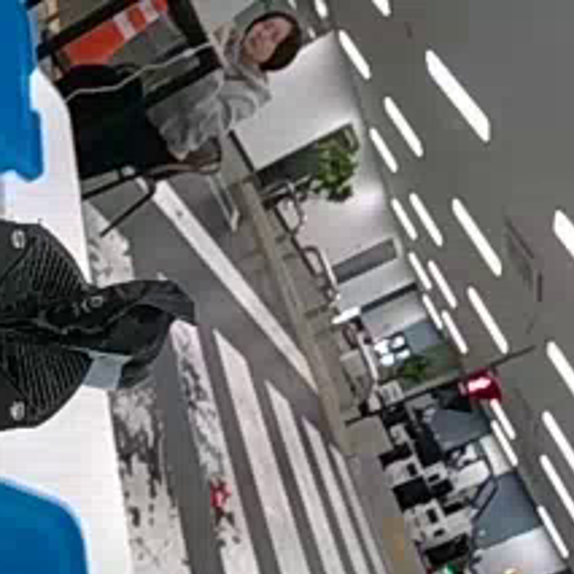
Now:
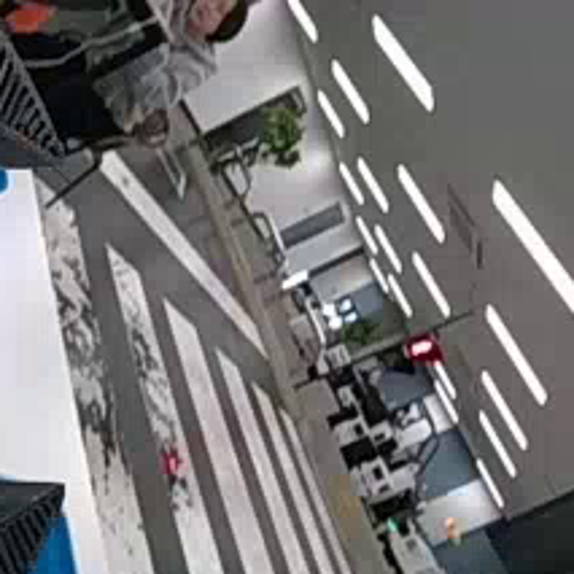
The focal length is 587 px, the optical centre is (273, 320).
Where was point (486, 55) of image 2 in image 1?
[545, 82]
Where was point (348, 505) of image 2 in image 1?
[402, 549]
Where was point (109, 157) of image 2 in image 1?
[162, 188]
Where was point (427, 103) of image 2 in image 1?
[483, 134]
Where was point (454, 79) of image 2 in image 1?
[509, 109]
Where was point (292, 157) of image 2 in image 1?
[344, 192]
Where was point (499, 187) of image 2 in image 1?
[561, 217]
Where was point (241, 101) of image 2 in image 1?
[294, 139]
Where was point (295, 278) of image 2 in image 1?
[346, 314]
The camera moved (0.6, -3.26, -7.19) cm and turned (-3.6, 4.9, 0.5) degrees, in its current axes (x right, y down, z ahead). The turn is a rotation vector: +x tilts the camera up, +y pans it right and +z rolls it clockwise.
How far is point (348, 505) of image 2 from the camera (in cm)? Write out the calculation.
In image 1: (402, 549)
Lens distortion: small
Corrected for the turn = (402, 549) rotated by (3.6, -4.9, -0.5) degrees = (350, 504)
Parallax in x = 350 - 348 = 2 px, too small to triangulate
Depth ~ 730.5 cm
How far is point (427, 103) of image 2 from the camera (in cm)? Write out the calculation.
In image 1: (483, 134)
Lens distortion: small
Corrected for the turn = (483, 134) rotated by (3.6, -4.9, -0.5) degrees = (430, 96)
Parallax in y = 96 - 103 = -7 px, too small to triangulate
Depth ~ 562.3 cm
